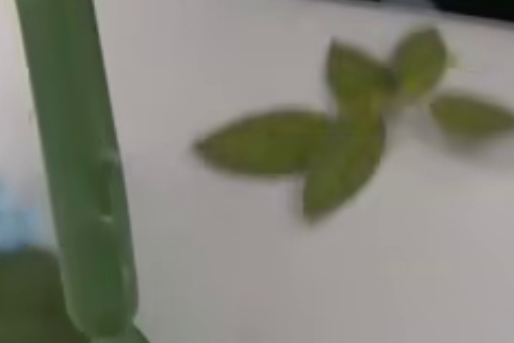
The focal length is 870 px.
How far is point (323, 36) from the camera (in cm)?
48.3
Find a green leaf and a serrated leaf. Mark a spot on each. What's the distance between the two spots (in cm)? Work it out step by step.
Green leaf: at (286, 139), depth ≈ 44.6 cm
Serrated leaf: at (352, 152), depth ≈ 41.9 cm
Difference in the image plane ≈ 2.9 cm
Depth difference = 44.6 − 41.9 = 2.7 cm
Straight-line distance = √(difference in the image plane² + depth difference²) = √(2.9² + 2.7²) = 4.0 cm
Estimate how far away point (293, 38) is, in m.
0.490
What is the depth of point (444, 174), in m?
0.405
